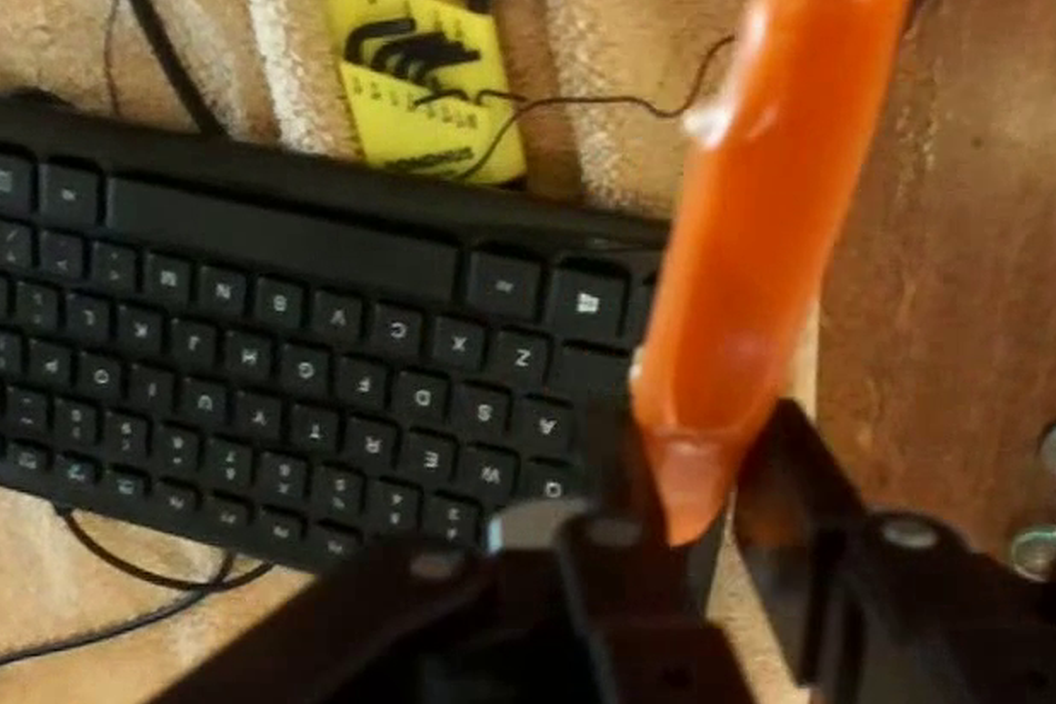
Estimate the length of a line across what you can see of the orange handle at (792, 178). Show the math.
Actual size: about 1.7 cm
Edge pixels: (690, 145), (851, 198)
Apparent size = sqrt((851 - 690)^2 + (198 - 145)^2) = 169 px
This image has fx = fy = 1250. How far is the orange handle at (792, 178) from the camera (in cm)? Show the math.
Depth = focal length * actual size / apparent size = 1250 * 1.7 / 169 = 12.6 cm
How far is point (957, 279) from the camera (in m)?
0.356
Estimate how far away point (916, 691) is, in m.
0.106
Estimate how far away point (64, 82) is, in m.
0.401
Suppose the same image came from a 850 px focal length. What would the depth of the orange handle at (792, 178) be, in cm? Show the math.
Depth = focal length * actual size / apparent size = 850 * 1.7 / 169 = 8.6 cm
